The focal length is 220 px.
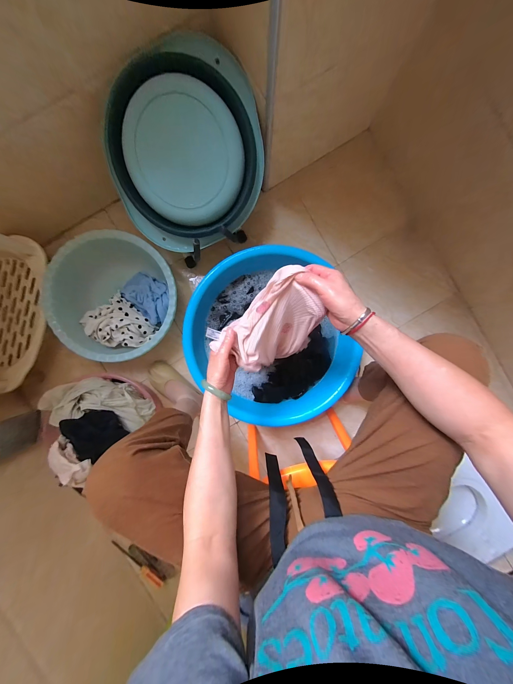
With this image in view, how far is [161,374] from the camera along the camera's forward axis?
2.419 ft

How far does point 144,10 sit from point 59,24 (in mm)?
160

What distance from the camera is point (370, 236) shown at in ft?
2.439

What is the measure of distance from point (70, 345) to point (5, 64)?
1.876 feet

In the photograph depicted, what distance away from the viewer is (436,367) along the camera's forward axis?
284 mm

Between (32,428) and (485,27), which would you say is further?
(32,428)

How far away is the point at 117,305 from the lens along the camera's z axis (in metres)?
0.702

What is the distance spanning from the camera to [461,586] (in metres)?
0.184

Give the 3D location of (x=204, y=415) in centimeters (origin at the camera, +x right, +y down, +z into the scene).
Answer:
(-9.3, 13.0, 38.8)

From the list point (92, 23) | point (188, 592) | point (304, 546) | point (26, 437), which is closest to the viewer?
point (188, 592)

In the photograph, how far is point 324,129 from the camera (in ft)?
2.166

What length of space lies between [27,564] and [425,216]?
4.840 feet

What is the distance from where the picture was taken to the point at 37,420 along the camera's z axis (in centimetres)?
68.8

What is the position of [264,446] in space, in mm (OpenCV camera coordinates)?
(28, 366, 766)

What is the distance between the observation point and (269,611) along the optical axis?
0.707 feet

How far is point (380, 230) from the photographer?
743 mm

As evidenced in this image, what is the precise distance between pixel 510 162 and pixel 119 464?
3.217ft

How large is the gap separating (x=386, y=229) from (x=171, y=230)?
0.689 meters

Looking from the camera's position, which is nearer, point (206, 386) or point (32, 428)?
point (206, 386)

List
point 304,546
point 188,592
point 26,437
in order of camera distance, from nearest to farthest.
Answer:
1. point 188,592
2. point 304,546
3. point 26,437

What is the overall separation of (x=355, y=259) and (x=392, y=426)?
57.3cm

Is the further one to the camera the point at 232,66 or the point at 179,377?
the point at 179,377

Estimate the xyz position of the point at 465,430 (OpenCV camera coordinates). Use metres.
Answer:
(0.266, 0.113, 0.278)
